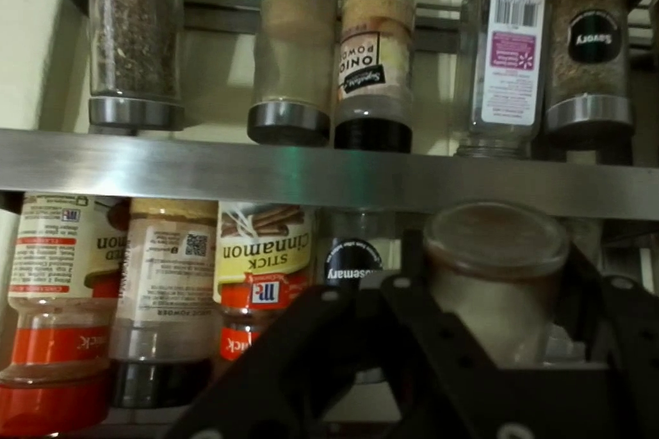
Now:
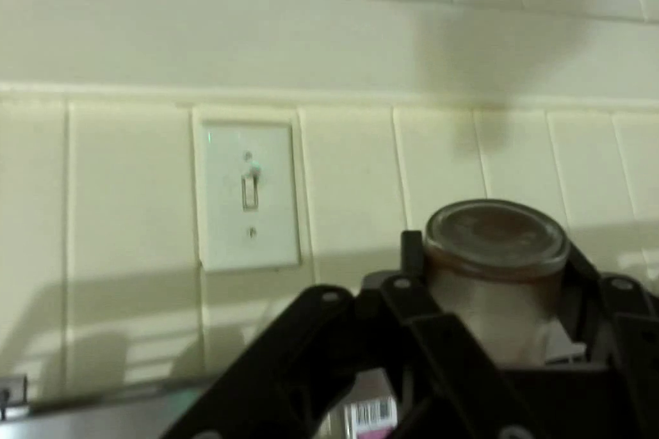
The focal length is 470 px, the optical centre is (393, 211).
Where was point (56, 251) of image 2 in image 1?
out of view
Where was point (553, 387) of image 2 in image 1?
on the gripper
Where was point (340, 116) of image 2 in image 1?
out of view
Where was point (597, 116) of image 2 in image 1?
out of view
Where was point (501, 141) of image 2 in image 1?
out of view
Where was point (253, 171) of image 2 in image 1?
out of view
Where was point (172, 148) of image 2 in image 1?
out of view
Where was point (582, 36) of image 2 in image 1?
out of view
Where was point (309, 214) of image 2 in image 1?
out of view
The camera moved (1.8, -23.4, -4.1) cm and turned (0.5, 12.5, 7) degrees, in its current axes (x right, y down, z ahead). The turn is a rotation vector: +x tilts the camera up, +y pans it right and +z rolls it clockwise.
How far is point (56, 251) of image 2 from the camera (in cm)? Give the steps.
In image 1: out of view, so can't triangulate
Depth by eye ≈ 32.8 cm
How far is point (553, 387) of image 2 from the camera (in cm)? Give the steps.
In image 1: it moves with the camera, so can't triangulate
Depth by eye ≈ 9.0 cm
